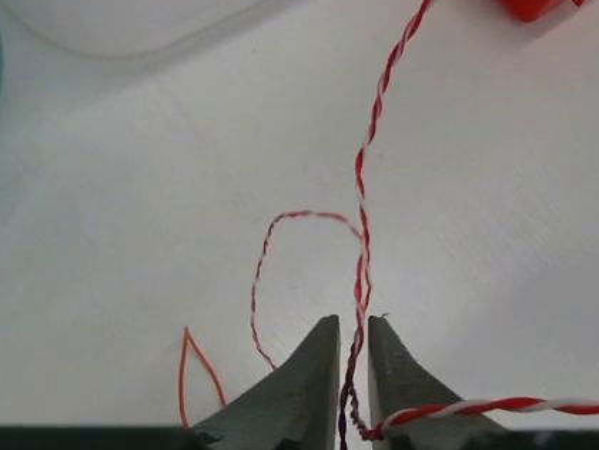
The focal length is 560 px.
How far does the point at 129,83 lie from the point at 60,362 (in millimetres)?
158

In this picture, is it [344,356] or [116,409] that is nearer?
[116,409]

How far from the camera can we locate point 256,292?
0.993 feet

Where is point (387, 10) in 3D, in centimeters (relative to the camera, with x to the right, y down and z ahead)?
(5.9, -14.2, 37.8)

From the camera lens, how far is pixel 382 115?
0.350 metres

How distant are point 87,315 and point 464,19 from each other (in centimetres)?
30.3

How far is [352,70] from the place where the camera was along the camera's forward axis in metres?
0.358

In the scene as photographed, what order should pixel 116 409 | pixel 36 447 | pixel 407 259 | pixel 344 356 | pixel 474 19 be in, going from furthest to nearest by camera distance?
pixel 474 19
pixel 407 259
pixel 344 356
pixel 116 409
pixel 36 447

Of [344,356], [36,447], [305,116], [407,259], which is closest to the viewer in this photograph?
[36,447]

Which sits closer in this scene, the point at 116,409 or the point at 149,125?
the point at 116,409

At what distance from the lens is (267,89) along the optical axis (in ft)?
1.135

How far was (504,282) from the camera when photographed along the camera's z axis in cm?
32.2

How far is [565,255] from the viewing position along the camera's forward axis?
333 mm

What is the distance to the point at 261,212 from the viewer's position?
1.045 feet

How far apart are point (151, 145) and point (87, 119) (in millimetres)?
37

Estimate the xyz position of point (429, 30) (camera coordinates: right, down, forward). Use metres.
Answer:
(0.088, -0.130, 0.377)

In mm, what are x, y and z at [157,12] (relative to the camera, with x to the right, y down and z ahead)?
(-72, -108, 303)

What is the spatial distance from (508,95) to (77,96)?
26.6cm

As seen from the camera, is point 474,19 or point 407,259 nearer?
point 407,259

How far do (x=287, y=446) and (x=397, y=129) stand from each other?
0.992 feet

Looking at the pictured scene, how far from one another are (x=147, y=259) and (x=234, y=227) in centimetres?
4.8

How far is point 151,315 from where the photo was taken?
0.959 ft

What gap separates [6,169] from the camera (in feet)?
1.017
